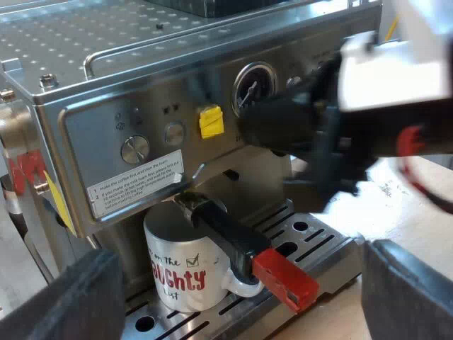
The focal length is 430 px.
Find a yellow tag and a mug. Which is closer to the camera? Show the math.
Yellow tag: at (211, 120), depth ≈ 30.5 cm
Mug: at (180, 265), depth ≈ 39.8 cm
Comparison: 30.5 < 39.8
Closer: yellow tag
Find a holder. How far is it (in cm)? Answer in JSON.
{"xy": [191, 202], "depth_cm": 35.1}
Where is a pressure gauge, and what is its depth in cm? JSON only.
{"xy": [255, 85], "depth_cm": 32.2}
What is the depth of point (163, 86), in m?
0.270
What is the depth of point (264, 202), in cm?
57.5
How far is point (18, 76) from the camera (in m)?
0.253
